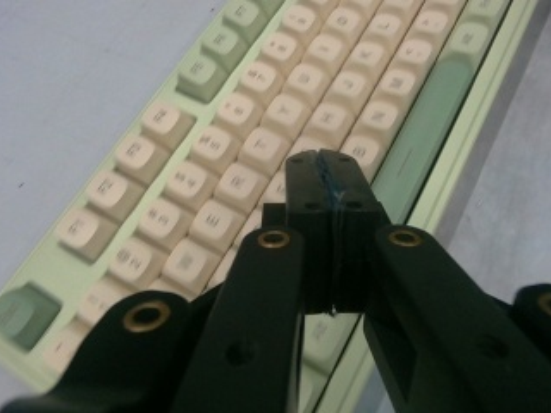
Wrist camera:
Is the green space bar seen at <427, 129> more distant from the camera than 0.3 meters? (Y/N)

N

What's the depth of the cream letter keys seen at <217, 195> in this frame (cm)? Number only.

15.3

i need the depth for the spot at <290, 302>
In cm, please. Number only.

6.1

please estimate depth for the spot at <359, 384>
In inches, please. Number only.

5.0

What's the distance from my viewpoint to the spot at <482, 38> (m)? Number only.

0.160

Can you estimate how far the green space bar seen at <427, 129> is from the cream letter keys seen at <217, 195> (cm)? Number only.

8.9

